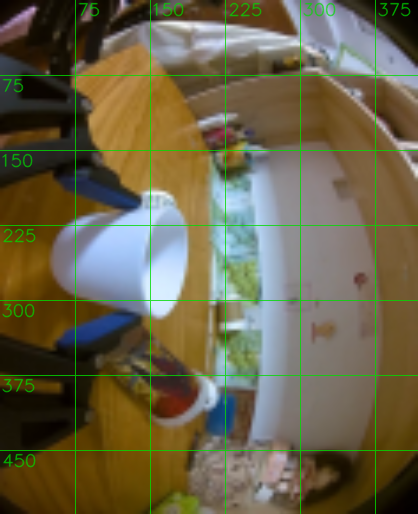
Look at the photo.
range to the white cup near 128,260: 9.0 centimeters
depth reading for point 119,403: 17.8 centimeters
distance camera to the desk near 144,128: 28.2 centimeters
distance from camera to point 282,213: 52.5 centimeters
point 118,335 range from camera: 8.9 centimeters
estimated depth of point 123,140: 23.6 centimeters
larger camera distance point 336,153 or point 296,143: point 296,143
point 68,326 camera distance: 15.1 centimeters
